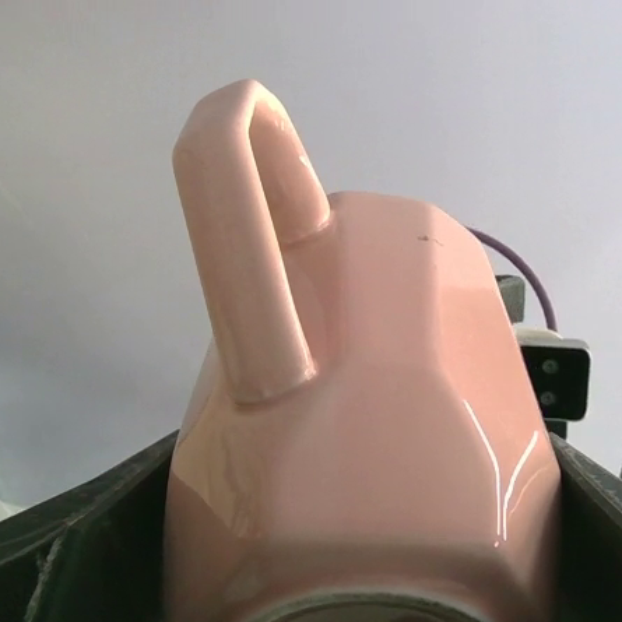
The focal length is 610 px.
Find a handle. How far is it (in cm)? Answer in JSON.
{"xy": [249, 187], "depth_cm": 10.2}
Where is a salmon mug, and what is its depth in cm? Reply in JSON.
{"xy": [364, 510], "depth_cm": 9.0}
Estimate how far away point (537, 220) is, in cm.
74.6
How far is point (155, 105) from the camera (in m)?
0.672
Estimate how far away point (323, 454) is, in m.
0.095
